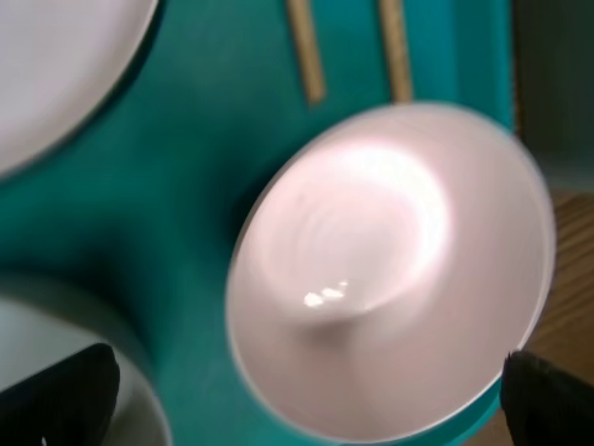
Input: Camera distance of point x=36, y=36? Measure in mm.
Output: 131 millimetres
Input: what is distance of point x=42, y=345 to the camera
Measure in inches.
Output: 6.2 inches
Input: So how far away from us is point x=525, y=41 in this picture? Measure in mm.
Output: 172 millimetres
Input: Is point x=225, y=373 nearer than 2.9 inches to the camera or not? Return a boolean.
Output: false
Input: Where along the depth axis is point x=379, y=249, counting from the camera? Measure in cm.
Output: 17.7 centimetres
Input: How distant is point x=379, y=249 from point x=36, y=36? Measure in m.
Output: 0.147 metres
